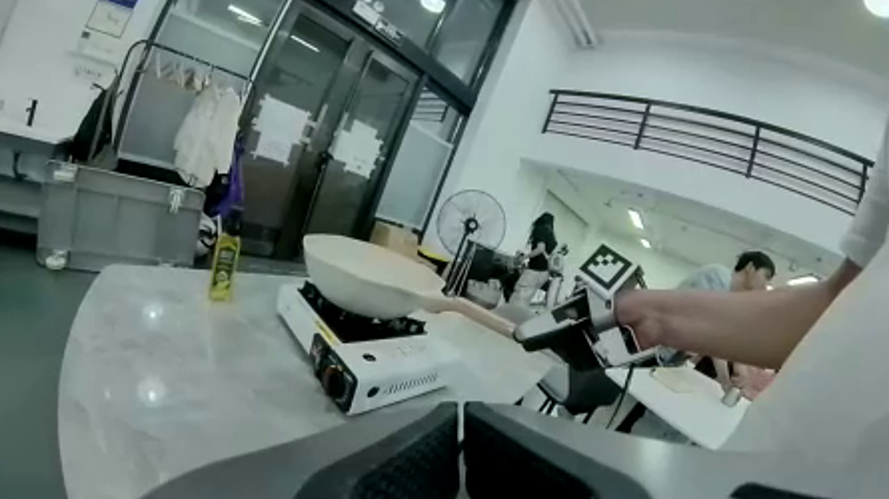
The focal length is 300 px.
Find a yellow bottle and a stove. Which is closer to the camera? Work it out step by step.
Yellow bottle: at (228, 246), depth ≈ 53.6 cm
Stove: at (370, 362), depth ≈ 45.5 cm
Depths: 45.5 < 53.6
Closer to the camera: stove
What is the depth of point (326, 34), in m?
2.36
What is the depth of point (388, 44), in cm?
276.5
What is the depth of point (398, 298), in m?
0.50
